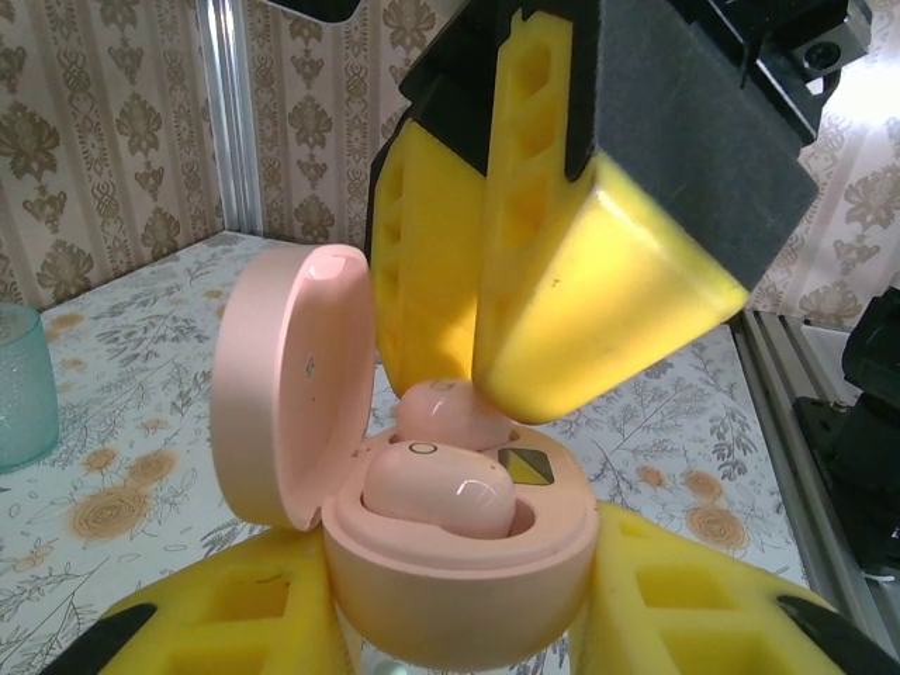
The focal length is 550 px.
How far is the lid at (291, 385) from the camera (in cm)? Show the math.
Real size ≈ 3.5 cm
Edge pixels: (274, 524), (309, 248)
Size in pixels = √((309 − 274)² + (524 − 248)²) = 278 px
Depth = focal length × real size ÷ size in pixels = 550 × 3.5 ÷ 278 = 6.9 cm
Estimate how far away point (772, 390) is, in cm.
53.2
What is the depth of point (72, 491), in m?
0.358
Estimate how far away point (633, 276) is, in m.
0.075
